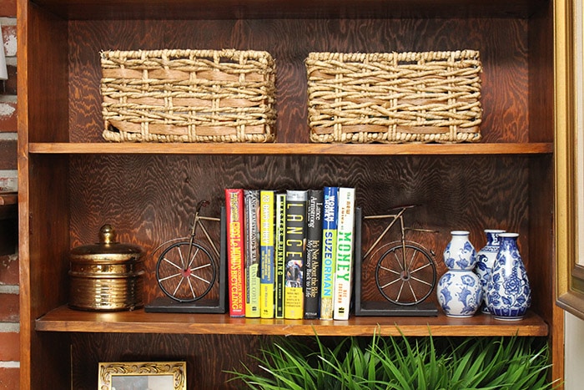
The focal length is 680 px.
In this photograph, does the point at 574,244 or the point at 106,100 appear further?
the point at 106,100

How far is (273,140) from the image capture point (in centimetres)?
158

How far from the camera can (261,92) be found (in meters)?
1.53

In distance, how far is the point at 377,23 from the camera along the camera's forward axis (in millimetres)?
1734

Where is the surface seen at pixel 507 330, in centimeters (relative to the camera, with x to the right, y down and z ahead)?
(47, 29, 147)

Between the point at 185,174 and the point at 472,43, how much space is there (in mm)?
804

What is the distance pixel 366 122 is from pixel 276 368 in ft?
2.06

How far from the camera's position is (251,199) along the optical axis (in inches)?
62.1

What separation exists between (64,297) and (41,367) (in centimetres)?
20

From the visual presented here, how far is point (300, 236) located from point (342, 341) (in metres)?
0.29

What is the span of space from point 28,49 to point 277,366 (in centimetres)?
90

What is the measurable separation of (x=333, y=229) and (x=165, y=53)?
55cm

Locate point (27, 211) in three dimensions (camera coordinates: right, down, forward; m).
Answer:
(-0.58, 0.04, 1.50)

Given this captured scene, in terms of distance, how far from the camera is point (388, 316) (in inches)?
62.0

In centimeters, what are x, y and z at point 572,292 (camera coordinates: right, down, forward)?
(52, 18, 127)

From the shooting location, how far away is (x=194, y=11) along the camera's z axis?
5.46ft

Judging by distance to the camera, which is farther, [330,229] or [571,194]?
[330,229]

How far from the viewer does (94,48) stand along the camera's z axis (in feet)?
5.80

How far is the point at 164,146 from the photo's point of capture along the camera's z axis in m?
1.49

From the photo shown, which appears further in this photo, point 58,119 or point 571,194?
point 58,119

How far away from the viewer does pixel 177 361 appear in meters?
1.76
